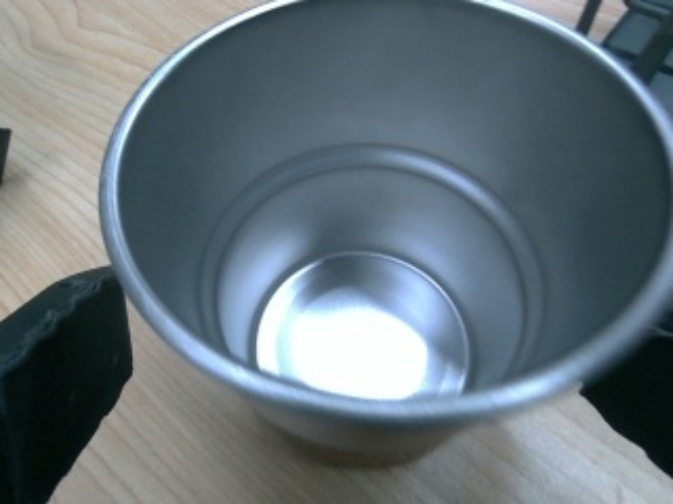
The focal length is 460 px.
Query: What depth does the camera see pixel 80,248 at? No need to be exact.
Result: 156 mm
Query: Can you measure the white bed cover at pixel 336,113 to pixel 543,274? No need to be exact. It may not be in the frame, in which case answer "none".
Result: none
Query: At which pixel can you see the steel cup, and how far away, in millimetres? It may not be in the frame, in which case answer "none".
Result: 390,211, 120 mm
